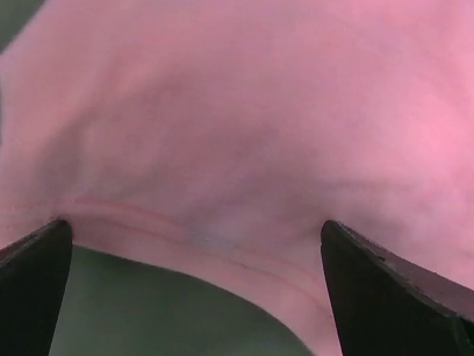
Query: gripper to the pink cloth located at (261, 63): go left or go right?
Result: My answer: right.
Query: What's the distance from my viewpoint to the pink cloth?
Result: The depth is 14.7 cm.
